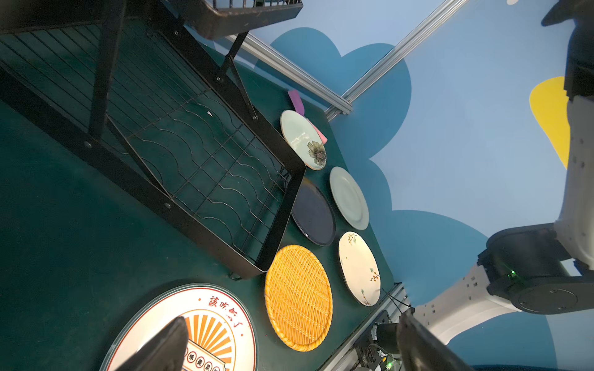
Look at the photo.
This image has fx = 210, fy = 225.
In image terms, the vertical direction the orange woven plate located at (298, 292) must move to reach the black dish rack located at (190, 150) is up.
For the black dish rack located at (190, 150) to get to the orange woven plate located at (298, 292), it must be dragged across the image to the right.
